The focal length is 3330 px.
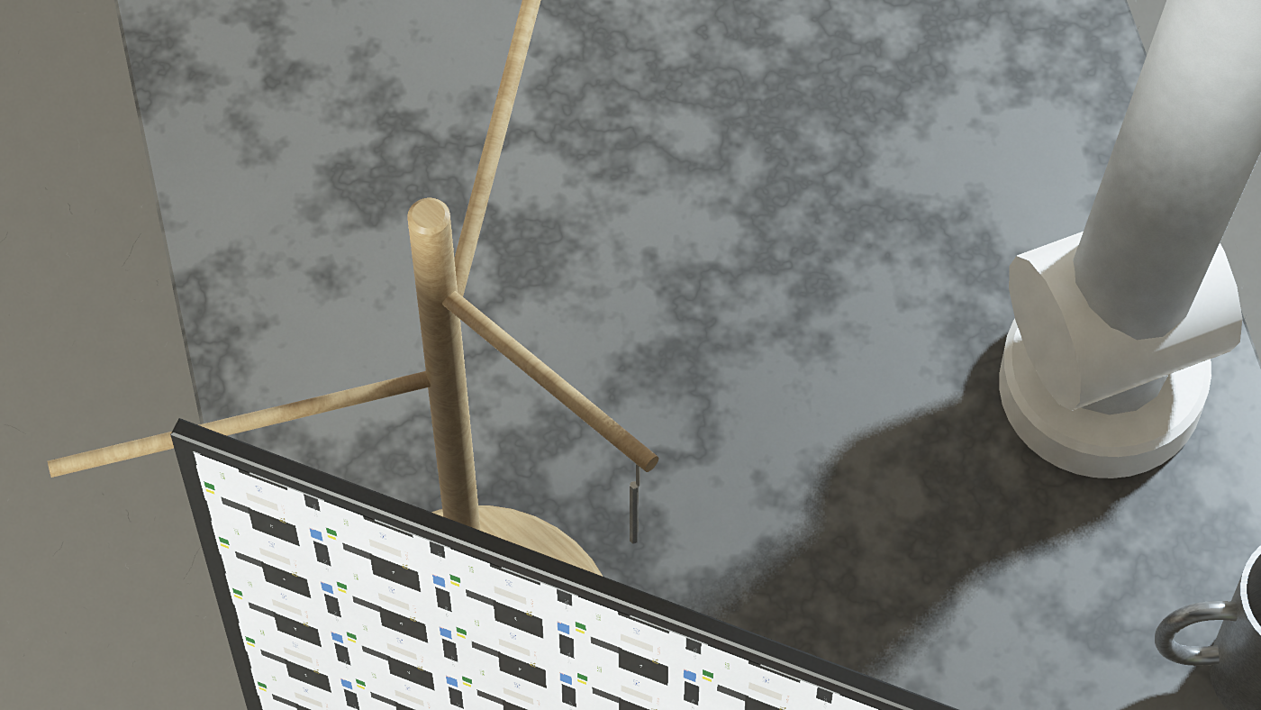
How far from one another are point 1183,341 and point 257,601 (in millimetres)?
546

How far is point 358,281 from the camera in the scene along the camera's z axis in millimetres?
1884

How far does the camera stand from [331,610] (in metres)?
1.419

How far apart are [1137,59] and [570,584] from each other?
78.1 cm

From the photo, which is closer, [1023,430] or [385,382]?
[385,382]

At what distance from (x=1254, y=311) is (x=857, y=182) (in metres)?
0.930

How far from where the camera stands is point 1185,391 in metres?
1.813

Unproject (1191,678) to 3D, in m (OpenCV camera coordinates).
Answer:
(0.298, 0.172, 1.773)

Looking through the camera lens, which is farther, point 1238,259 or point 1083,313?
point 1238,259

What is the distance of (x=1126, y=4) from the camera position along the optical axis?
1970mm

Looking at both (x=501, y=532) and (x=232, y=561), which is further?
(x=501, y=532)

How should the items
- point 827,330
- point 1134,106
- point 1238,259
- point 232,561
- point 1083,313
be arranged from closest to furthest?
point 232,561 → point 1134,106 → point 1083,313 → point 827,330 → point 1238,259

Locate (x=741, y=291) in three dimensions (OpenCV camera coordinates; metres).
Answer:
(0.063, -0.036, 1.881)

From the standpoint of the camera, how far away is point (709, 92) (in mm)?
1942

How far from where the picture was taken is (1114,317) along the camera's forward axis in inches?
67.18

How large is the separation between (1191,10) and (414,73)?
0.627 meters

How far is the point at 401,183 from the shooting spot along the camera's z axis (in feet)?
6.278

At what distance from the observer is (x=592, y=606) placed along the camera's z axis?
4.260 ft

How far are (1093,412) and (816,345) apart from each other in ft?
0.531

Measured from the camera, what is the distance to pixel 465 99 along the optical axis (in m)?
1.939

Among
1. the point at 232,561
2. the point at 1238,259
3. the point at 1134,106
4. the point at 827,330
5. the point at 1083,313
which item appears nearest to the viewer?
the point at 232,561

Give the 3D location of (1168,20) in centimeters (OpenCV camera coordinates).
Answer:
(23.8, -14.8, 147.3)

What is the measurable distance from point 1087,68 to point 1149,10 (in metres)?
0.972
